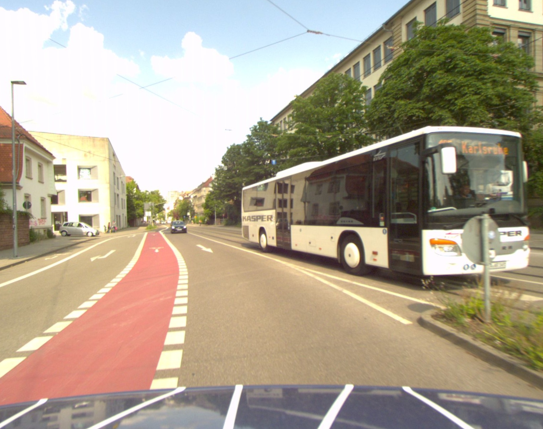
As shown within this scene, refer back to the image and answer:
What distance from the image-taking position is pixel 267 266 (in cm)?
1088

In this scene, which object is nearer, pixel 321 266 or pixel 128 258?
pixel 321 266

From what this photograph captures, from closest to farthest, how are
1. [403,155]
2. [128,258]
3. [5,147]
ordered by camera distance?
[403,155]
[128,258]
[5,147]

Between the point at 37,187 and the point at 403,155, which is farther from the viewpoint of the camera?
the point at 37,187

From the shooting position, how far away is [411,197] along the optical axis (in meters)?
9.77

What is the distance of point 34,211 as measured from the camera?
25.6m

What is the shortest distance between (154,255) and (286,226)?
7.33 m

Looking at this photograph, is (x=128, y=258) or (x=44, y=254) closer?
(x=128, y=258)

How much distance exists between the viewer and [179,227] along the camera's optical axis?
1448 inches

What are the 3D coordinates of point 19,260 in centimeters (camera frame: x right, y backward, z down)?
(-1217, -1447, 218)

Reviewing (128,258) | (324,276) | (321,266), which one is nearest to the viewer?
(324,276)

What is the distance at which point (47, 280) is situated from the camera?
9811 millimetres

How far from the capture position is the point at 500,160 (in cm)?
683

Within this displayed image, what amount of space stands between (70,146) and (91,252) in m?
33.1

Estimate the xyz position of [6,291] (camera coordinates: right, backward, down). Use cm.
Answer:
(-735, -824, 213)

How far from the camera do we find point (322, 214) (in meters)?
9.98

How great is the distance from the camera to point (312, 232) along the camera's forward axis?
1001cm

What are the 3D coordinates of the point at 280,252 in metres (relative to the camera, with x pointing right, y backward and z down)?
(0.30, -14.70, 1.72)

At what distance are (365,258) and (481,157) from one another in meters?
2.99

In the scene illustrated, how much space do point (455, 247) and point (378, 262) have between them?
1617mm

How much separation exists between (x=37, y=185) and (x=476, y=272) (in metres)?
32.1

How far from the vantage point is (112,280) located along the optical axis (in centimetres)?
929

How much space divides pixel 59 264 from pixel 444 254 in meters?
14.4
